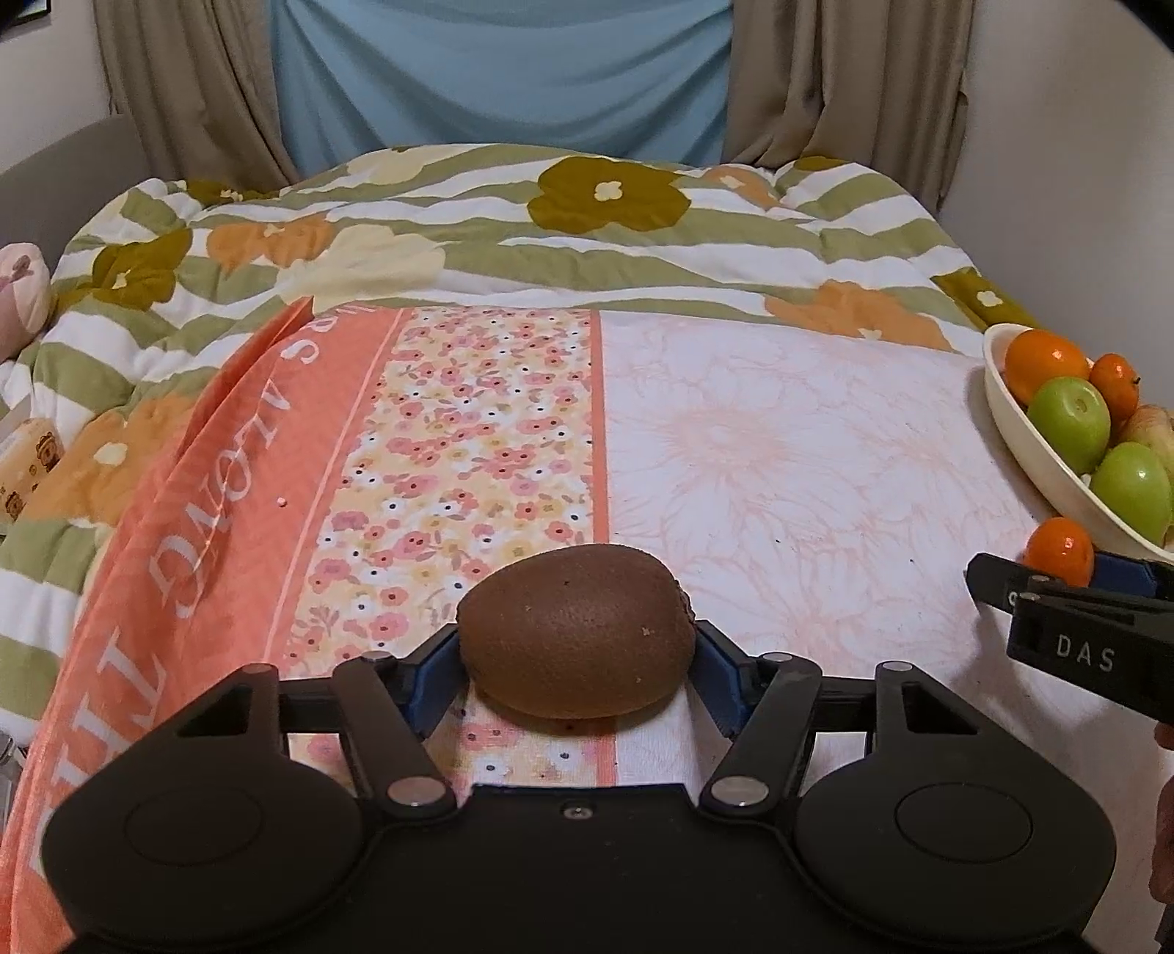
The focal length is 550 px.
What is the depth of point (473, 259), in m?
0.669
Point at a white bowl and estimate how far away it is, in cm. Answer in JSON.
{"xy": [1012, 419], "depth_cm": 20.9}
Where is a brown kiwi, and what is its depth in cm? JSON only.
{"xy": [572, 630], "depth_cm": 12.7}
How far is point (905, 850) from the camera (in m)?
0.045
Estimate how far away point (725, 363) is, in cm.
26.4
